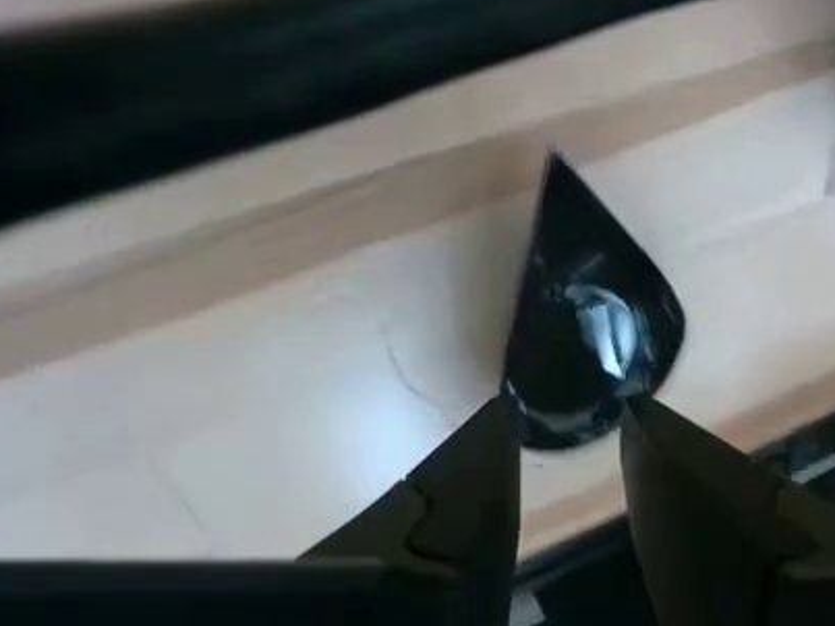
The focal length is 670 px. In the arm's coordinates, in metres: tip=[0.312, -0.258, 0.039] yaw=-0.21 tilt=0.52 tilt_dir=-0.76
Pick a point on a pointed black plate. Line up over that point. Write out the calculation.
Pointed black plate: pixel (599, 316)
Where the gripper would land: (464, 288)
Error right in the picture ≈ 0.022 m
Error up in the picture ≈ -0.002 m
Picture right, in the arm's axes = (cos(yaw), sin(yaw)) = (cos(-0.21), sin(-0.21)) = (0.978, -0.208)
Picture up, in the arm's axes = (-sin(yaw), cos(yaw)) = (0.208, 0.978)
Move = error right × picture right + error up × picture up = 0.022 × (0.978, -0.208) + (-0.002) × (0.208, 0.978) = (0.021, -0.007) m
Target = tip + move = (0.312, -0.258) + (0.021, -0.007) = (0.333, -0.265) m
Distance to move = √(0.021² + (-0.007)²) = 0.022 m
Lined up already (within 0.02 m)? 0.022 ≥ 0.02, so no
